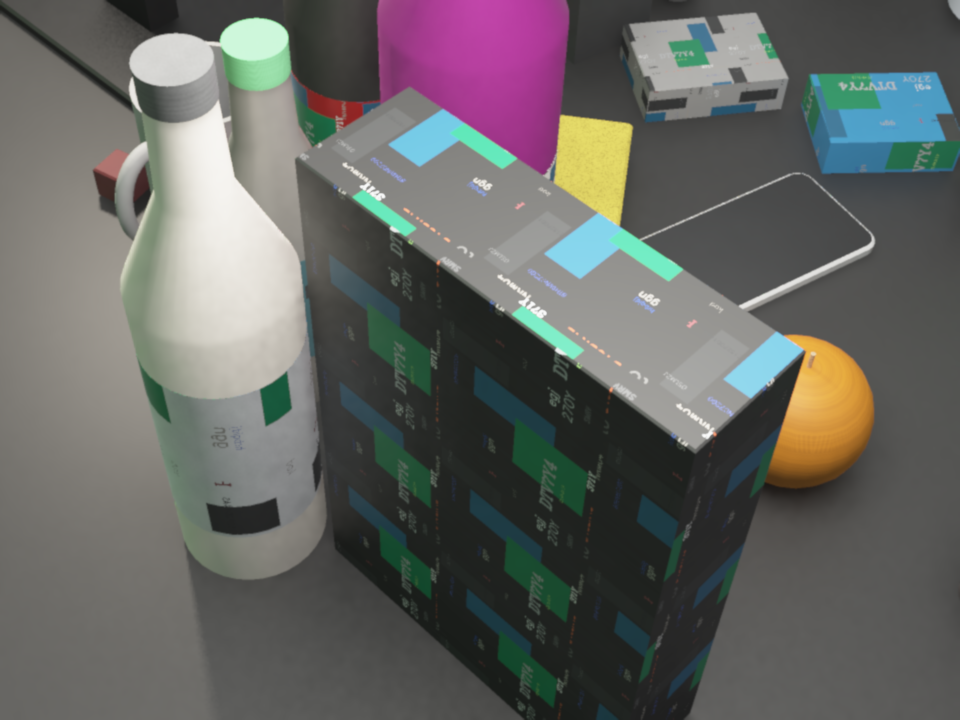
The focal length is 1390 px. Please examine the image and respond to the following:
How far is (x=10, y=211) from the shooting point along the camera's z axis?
0.88 metres

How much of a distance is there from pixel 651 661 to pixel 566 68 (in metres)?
0.54

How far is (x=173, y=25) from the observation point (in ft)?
3.23

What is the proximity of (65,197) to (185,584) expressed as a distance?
0.30 metres

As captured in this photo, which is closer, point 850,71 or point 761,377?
point 761,377

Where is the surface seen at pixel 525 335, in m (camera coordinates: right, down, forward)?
(0.015, -0.008, 0.467)

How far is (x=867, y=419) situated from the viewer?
0.72 meters

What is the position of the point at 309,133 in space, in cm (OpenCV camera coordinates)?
(-9.2, -12.2, 75.3)

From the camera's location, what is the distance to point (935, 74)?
0.94 metres

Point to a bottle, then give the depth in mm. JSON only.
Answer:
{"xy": [220, 333], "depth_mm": 567}

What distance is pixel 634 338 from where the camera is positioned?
1.515 ft

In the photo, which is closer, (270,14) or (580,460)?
(580,460)

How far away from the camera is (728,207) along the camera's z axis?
2.895ft

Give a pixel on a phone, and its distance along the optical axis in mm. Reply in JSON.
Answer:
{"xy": [766, 241], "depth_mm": 864}

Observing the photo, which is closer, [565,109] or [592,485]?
[592,485]

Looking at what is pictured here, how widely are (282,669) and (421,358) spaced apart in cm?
22.5

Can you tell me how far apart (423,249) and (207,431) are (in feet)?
0.58

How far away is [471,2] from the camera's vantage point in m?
0.60

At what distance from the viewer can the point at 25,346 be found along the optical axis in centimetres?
80.6
